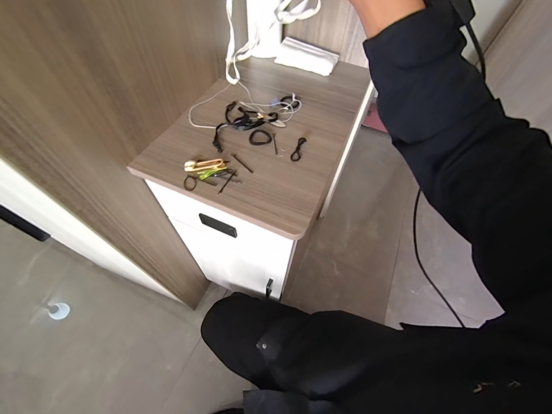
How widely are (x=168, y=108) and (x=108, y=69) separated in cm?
12.5

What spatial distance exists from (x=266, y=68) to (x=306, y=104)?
6.03 inches

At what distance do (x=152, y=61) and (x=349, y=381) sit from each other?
56.2 centimetres

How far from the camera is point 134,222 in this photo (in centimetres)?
46.0

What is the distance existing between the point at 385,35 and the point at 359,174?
1.088 meters

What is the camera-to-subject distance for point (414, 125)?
0.351 m

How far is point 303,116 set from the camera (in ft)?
1.584

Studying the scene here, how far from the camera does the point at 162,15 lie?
0.356m

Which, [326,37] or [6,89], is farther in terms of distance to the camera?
[326,37]

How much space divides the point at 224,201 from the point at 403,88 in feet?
0.931

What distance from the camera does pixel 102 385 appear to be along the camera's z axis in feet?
2.651

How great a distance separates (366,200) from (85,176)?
3.997 ft

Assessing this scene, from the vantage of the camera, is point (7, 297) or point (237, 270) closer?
point (237, 270)

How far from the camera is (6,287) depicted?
100.1cm

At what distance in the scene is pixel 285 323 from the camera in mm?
634

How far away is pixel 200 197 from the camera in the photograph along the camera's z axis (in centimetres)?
37.1

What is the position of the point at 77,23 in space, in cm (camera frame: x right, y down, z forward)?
(-21.0, -19.5, 26.4)

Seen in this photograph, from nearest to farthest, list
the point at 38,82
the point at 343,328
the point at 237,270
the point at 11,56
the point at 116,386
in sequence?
the point at 11,56
the point at 38,82
the point at 343,328
the point at 237,270
the point at 116,386

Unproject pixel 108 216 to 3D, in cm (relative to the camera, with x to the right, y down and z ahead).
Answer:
(-26.8, 1.6, 39.7)

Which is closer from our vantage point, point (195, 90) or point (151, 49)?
point (151, 49)

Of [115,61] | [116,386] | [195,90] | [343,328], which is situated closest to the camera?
[115,61]

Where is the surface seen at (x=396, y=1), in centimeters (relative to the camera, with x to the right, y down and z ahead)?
(13.6, -23.2, 28.1)

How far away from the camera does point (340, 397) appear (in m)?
0.364
